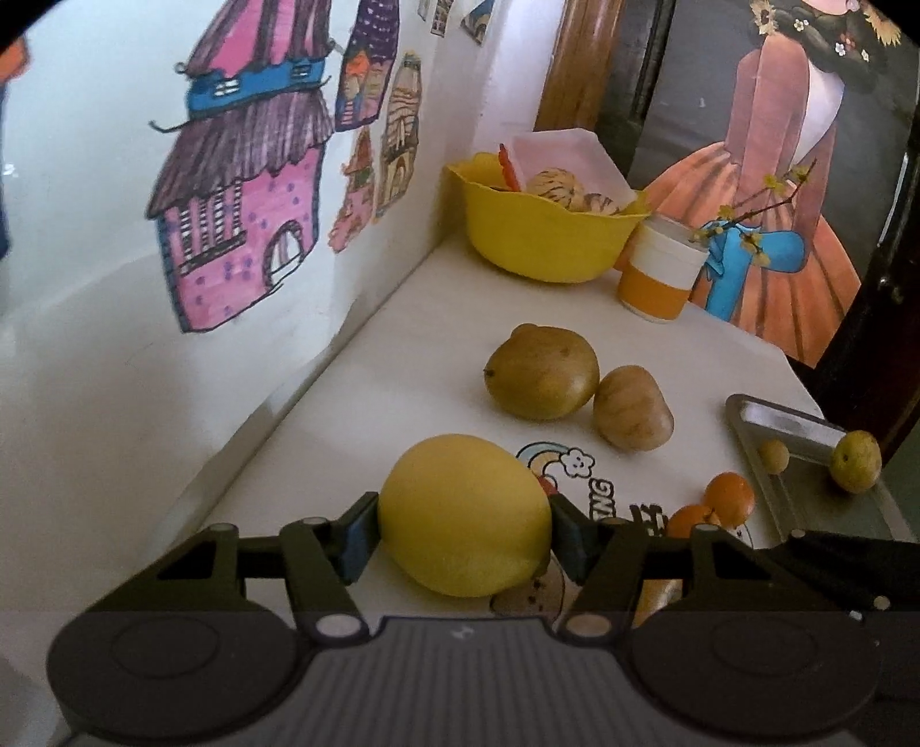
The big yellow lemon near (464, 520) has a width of 5.6 centimeters.
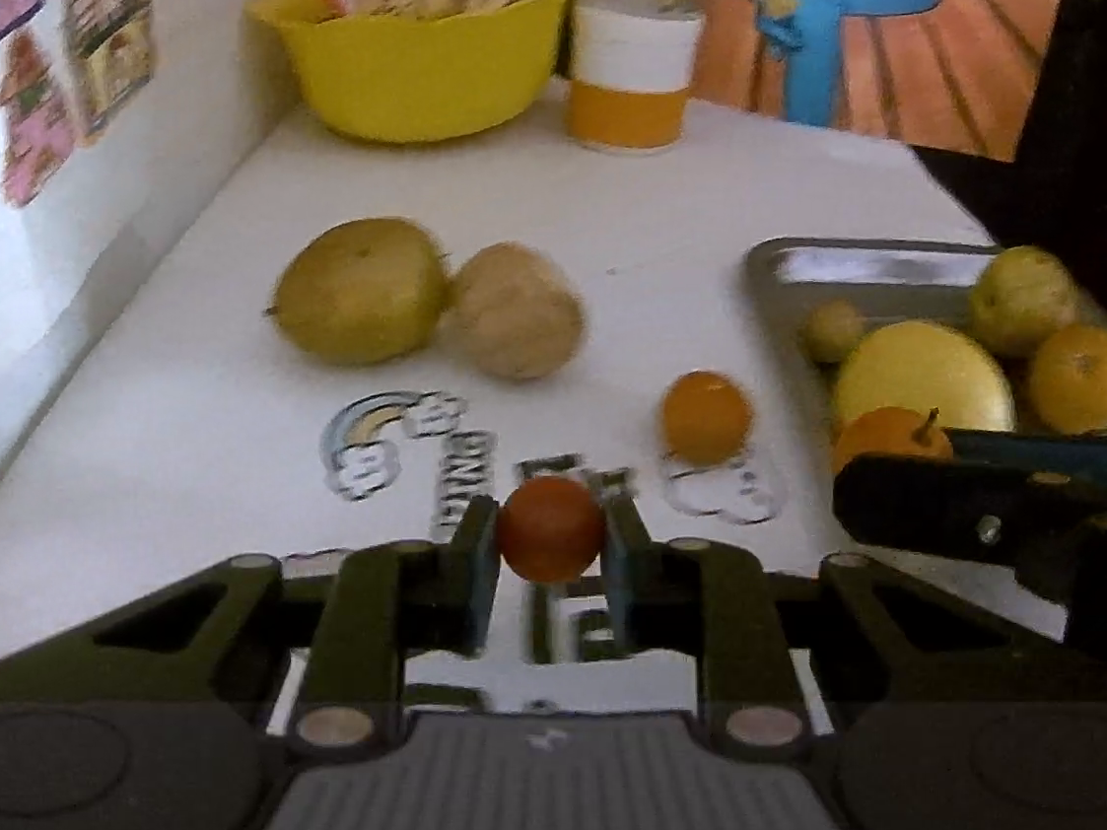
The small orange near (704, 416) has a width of 3.1 centimeters.
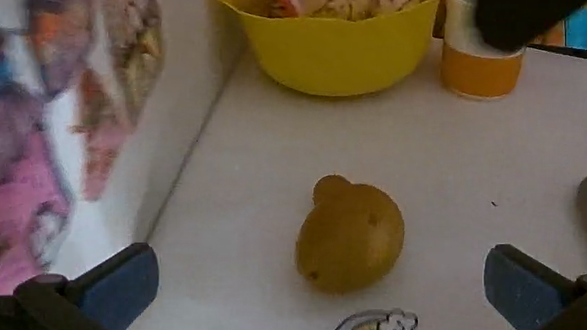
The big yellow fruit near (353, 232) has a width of 5.3 centimeters.
